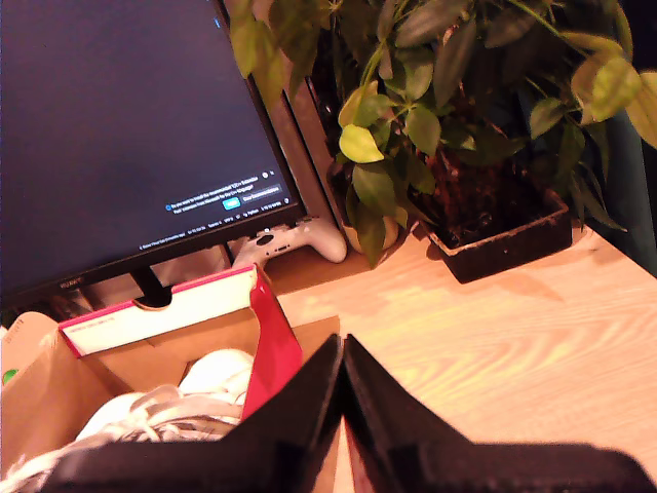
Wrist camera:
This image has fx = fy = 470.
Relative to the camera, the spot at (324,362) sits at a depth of 0.110 m.
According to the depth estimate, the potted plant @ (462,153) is 0.430 m from the camera.
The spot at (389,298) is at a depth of 0.491 m.
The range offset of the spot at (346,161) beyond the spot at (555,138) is 0.086 m.
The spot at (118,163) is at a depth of 0.459 m.
